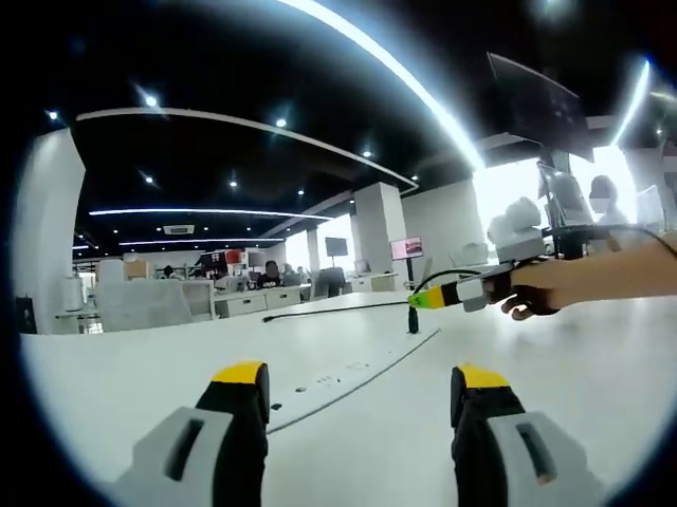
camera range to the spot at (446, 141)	318.2cm
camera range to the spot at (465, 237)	452.9cm
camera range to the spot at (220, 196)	407.0cm
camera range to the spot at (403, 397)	15.9cm
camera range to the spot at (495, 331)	26.1cm
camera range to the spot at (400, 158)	377.5cm
